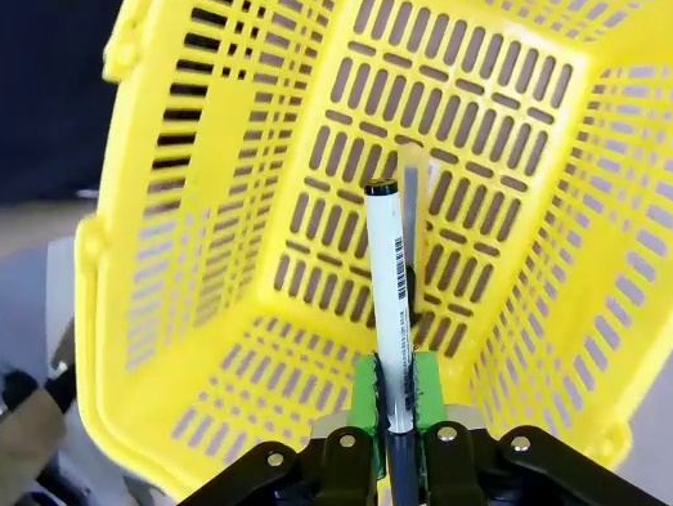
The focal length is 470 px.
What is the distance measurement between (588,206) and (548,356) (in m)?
0.093

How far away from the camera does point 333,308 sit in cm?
38.3

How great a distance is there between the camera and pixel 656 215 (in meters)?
0.177

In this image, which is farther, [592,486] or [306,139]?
[306,139]

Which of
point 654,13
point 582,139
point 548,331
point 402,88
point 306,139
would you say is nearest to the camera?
point 654,13

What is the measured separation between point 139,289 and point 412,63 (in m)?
0.235

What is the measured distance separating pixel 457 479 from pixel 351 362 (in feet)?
0.901

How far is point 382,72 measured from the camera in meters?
0.320

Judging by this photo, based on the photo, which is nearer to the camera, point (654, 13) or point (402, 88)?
point (654, 13)

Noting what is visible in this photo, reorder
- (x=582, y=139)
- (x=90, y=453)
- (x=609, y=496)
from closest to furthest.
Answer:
(x=609, y=496), (x=582, y=139), (x=90, y=453)

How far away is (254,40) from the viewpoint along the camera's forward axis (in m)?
0.233

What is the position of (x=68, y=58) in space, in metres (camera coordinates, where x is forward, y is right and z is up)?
(0.306, -0.215, 0.152)

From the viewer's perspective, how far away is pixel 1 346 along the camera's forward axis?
1869 mm

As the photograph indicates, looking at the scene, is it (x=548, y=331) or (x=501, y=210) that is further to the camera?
(x=501, y=210)

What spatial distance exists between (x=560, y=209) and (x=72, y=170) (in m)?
0.404

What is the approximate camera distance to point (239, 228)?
1.050 ft

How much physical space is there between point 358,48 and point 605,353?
259mm

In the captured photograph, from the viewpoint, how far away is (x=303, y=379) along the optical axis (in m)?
0.330

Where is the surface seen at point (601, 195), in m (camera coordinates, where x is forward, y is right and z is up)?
(0.234, 0.150, 0.033)

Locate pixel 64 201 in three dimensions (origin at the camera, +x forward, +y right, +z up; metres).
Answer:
(0.469, -0.310, 0.057)

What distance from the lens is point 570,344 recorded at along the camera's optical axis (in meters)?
0.222

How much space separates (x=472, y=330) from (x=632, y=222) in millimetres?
184

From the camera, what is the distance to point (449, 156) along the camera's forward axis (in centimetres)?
32.7
